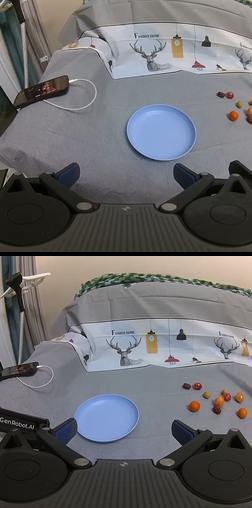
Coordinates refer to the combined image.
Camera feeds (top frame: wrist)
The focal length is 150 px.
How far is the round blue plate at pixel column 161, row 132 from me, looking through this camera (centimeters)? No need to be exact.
Its depth is about 41 cm.

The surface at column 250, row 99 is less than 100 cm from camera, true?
Yes

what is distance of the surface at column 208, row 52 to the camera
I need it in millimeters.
It's roughly 612 mm from the lens.

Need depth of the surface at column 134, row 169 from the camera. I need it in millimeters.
Roughly 345 mm from the viewpoint.

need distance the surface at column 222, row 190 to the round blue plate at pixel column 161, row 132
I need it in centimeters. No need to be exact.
Roughly 35 cm in a straight line.

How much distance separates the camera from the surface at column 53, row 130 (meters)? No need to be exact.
About 0.27 m from the camera.

